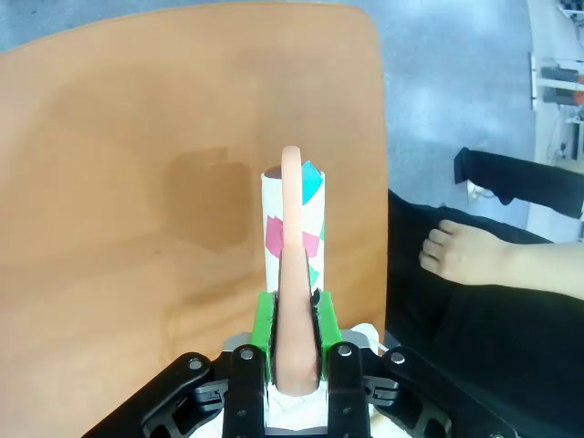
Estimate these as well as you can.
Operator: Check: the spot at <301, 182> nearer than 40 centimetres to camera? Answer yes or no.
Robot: yes
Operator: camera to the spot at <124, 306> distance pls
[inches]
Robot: Its depth is about 10 inches.
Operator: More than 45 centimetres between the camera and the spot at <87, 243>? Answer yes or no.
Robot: no
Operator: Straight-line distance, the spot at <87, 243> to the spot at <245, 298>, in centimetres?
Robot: Somewhere around 16 centimetres.
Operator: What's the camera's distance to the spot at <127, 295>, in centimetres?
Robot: The depth is 25 centimetres.
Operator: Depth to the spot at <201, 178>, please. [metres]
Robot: Approximately 0.26 metres.
